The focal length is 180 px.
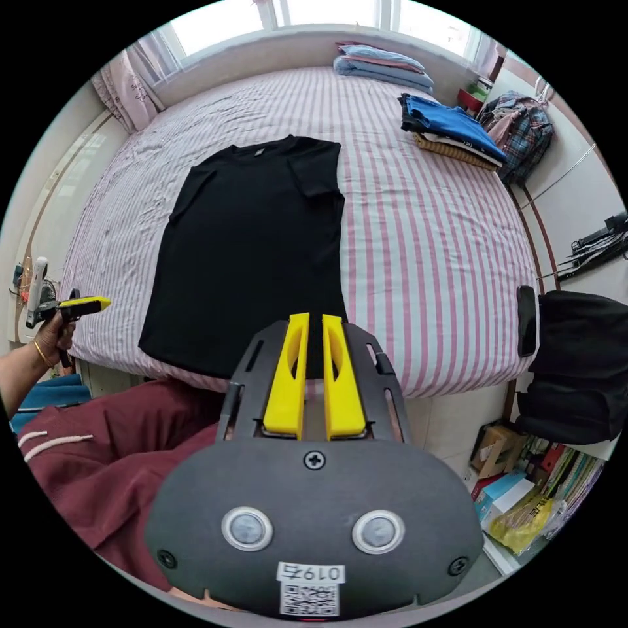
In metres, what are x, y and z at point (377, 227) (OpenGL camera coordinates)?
(0.137, 0.205, -0.373)

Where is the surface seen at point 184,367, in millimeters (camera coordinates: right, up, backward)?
(-314, -117, -357)

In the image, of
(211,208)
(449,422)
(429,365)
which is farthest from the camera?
(449,422)

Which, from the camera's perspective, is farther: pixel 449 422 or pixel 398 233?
pixel 449 422

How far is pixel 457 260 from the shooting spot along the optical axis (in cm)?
34.4

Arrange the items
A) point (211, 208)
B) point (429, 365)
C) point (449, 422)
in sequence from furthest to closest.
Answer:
point (449, 422) → point (211, 208) → point (429, 365)

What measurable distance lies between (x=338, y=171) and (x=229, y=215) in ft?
1.023

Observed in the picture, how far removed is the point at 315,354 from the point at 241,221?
0.361 meters

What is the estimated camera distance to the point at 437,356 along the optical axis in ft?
1.070

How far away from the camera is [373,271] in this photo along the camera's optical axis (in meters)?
0.362

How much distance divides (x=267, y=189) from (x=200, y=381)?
0.507m

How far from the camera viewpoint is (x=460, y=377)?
12.64 inches

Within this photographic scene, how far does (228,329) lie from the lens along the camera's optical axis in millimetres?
361

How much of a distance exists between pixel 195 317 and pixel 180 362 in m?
0.116

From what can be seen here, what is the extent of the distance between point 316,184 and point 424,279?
0.342m

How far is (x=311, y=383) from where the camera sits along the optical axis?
333 mm

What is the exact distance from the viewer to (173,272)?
0.391m

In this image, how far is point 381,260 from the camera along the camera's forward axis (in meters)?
0.364

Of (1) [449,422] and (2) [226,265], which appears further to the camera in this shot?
(1) [449,422]

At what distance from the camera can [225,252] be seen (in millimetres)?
385

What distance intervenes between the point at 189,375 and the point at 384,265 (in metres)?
0.515

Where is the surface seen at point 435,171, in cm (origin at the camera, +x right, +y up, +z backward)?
(36.5, 45.1, -38.0)

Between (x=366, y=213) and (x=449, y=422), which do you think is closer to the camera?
(x=366, y=213)
